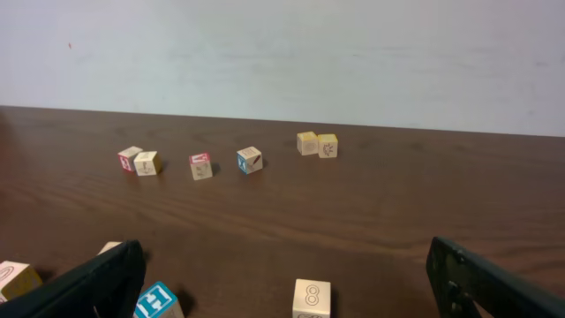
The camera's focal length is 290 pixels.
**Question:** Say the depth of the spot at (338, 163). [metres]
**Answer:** Approximately 0.472 metres.

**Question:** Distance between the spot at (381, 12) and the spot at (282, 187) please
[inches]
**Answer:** Approximately 13.2 inches.

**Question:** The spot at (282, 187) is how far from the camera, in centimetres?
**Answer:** Approximately 42.1 centimetres.

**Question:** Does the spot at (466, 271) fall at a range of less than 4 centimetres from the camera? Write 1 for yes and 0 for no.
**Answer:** 0

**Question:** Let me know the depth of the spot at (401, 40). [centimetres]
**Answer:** Approximately 48.9 centimetres.

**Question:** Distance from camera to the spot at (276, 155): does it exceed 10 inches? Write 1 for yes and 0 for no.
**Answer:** 1

